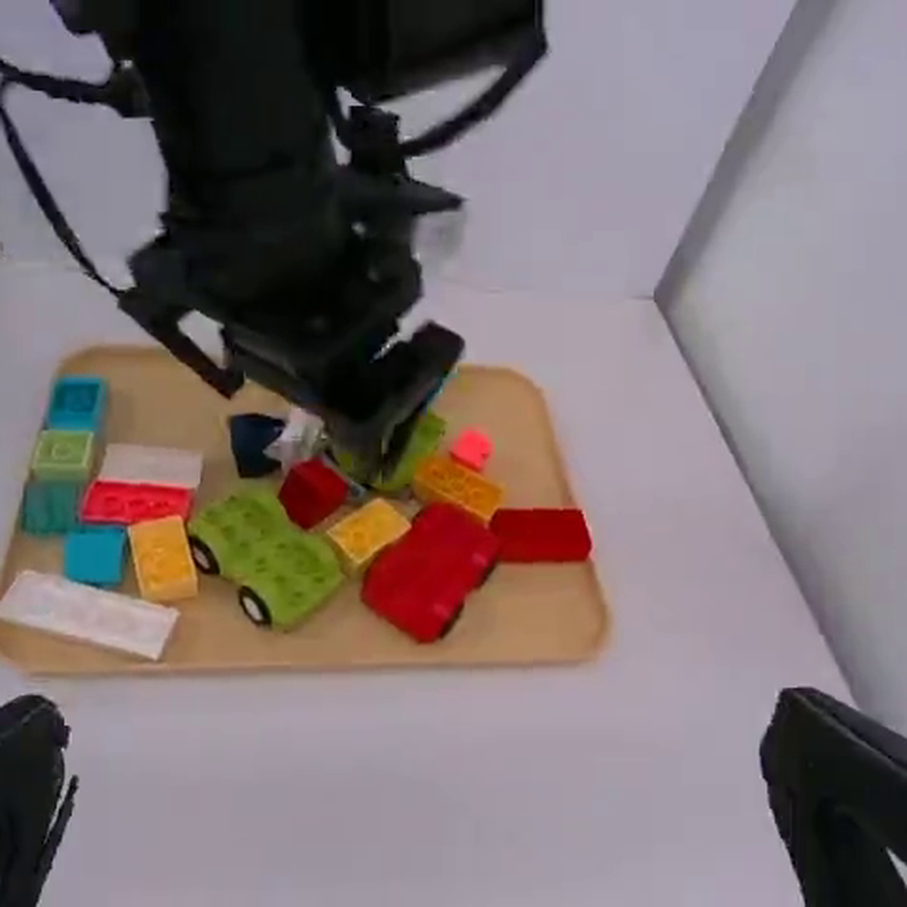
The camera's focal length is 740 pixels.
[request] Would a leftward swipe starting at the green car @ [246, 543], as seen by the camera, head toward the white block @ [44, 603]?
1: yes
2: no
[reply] 1
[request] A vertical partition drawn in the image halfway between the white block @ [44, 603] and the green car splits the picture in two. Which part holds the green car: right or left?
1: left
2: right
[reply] 2
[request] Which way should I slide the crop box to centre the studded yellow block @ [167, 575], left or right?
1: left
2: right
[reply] 1
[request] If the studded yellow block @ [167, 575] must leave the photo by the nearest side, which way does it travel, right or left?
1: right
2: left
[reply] 2
